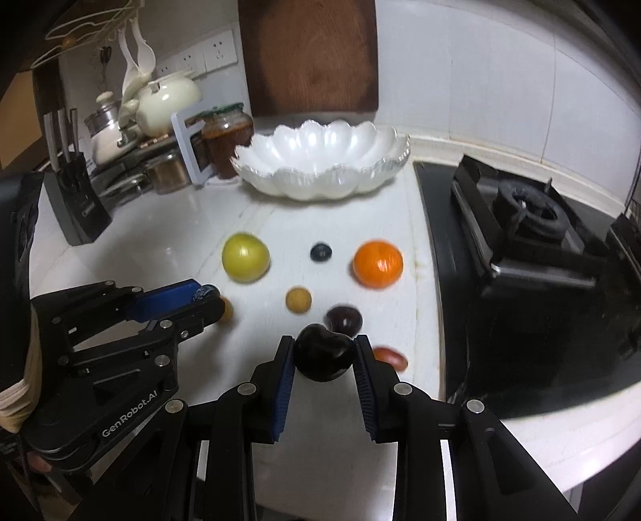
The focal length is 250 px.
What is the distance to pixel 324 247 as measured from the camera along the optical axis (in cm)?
24.8

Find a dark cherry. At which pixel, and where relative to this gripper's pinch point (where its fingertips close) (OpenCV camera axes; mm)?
(322, 353), offset (-2, -2, -23)

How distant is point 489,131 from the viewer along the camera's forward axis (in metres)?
0.368

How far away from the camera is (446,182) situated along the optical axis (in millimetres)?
356

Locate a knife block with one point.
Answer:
(78, 200)

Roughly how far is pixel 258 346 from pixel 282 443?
82mm

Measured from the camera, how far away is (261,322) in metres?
0.207

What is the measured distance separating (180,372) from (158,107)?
1.584 ft

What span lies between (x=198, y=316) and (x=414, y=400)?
0.388 ft

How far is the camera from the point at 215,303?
0.478 feet

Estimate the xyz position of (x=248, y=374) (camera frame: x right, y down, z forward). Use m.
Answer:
(-0.058, 0.077, 0.174)

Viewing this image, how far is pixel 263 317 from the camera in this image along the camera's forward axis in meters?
0.212

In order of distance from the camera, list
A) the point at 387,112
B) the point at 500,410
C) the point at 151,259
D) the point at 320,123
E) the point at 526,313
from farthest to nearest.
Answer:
the point at 320,123
the point at 387,112
the point at 151,259
the point at 526,313
the point at 500,410

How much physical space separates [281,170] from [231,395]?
0.245 m

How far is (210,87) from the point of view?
1.347 feet

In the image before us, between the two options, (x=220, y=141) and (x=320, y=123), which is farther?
(x=320, y=123)

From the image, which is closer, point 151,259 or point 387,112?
point 151,259

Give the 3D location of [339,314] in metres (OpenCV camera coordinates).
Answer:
(0.011, 0.029, 0.183)

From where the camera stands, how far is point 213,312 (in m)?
0.143
